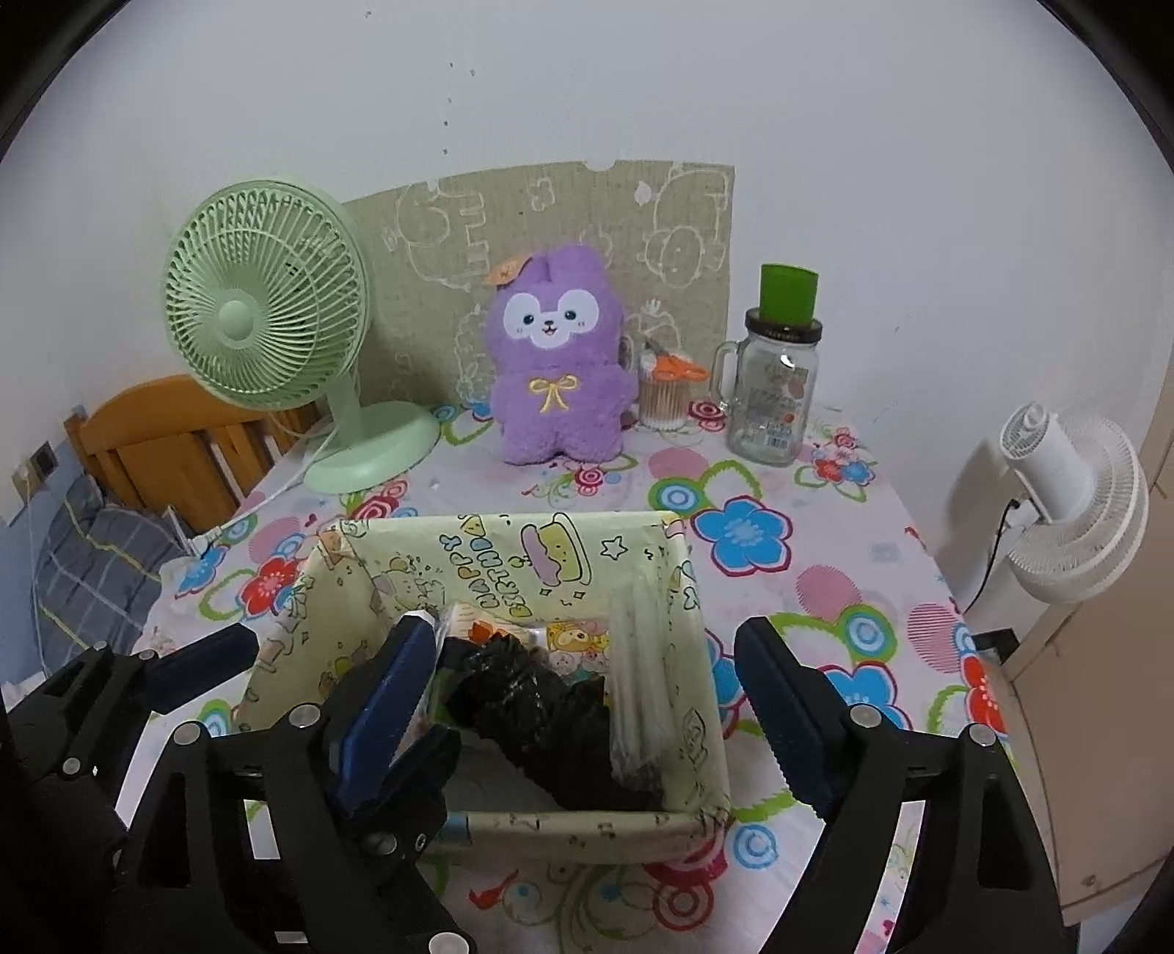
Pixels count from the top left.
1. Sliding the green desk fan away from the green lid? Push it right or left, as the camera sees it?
left
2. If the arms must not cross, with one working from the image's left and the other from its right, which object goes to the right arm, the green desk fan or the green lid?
the green lid
